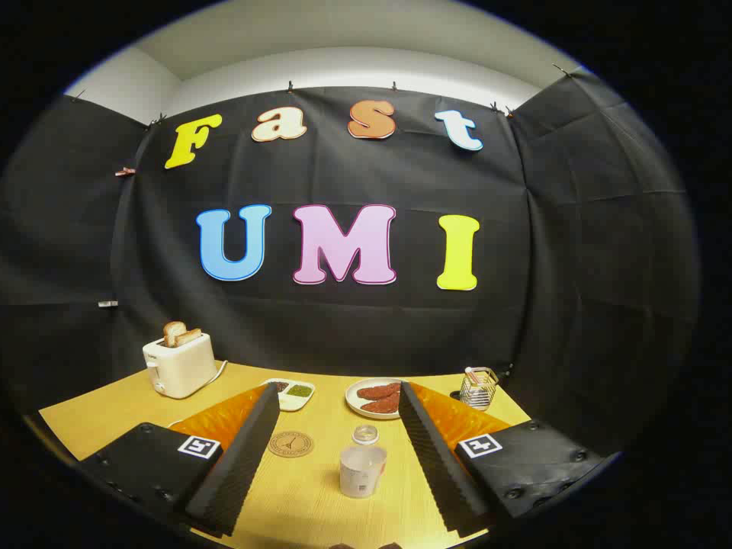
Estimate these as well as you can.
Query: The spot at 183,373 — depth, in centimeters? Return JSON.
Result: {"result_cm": 46.9}
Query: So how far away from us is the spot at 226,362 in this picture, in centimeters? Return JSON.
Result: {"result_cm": 73.6}
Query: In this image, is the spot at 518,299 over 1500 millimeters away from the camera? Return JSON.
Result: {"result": false}
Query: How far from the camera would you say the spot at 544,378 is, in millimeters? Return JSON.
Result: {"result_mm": 719}
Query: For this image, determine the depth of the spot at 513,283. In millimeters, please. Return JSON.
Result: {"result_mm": 874}
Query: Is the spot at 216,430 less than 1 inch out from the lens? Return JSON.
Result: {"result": false}
